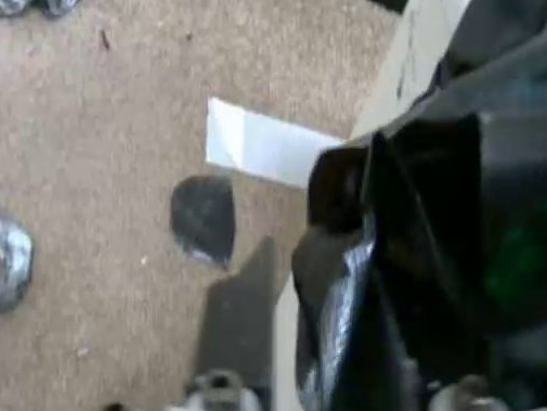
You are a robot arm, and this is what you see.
Depth of the spot at pixel x=171, y=176 from the viewer? Report lengths in millimetres. Roughly is fine. Answer in JSON.

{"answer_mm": 401}

How far off is the spot at pixel x=157, y=154 from the spot at pixel x=13, y=86? Report lengths in millimetres. Roughly is fine. Answer in JSON.

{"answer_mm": 107}

Between the spot at pixel x=57, y=214 and the spot at pixel x=101, y=79, what's the distance? Report lengths in millimetres. Roughly is fine. Answer in JSON.

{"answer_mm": 98}

camera to the spot at pixel x=13, y=86 distance pls
Report lengths in millimetres. Roughly is fine. Answer in JSON.

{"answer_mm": 386}

With the spot at pixel x=57, y=214 as zero, what's the depth of the spot at pixel x=101, y=79? Report lengths in millimetres. Roughly is fine. Answer in JSON.

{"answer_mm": 61}

the depth at the spot at pixel x=157, y=154? Report lengths in millimetres. Roughly is fine. Answer in JSON.

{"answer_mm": 405}

What's the camera's distance to the spot at pixel x=59, y=99? Report lengths in millimetres. Roughly is fine. Answer in JSON.

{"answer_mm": 394}

